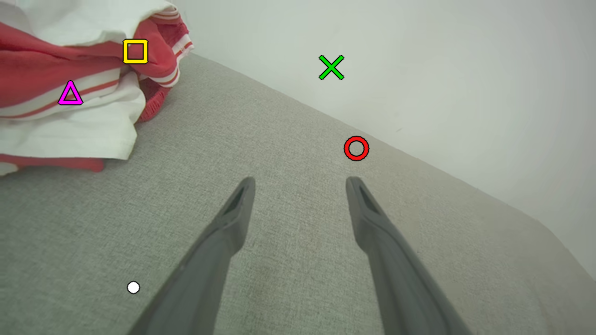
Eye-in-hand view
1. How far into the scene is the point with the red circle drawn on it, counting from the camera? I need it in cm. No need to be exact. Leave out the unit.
37
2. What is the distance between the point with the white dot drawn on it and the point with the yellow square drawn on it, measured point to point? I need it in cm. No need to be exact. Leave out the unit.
18
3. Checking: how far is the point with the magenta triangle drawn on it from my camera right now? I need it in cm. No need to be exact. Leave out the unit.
15
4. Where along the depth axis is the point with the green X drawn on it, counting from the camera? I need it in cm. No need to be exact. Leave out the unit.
55
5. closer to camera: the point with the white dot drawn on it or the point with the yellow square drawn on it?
point with the white dot drawn on it
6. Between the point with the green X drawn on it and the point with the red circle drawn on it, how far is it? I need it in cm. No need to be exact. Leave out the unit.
29
